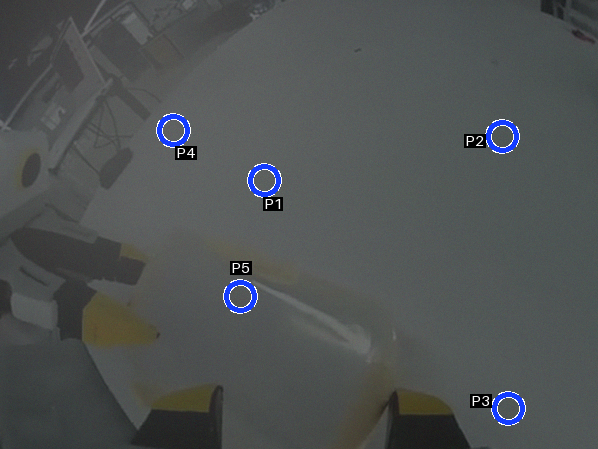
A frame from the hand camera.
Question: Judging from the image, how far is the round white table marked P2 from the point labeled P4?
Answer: 50.8 cm

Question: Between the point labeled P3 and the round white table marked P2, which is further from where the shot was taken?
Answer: the round white table marked P2

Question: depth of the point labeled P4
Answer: 45.2 cm

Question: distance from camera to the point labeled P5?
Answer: 21.5 cm

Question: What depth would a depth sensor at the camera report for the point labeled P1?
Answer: 28.2 cm

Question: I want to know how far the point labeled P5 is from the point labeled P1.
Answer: 12.6 cm

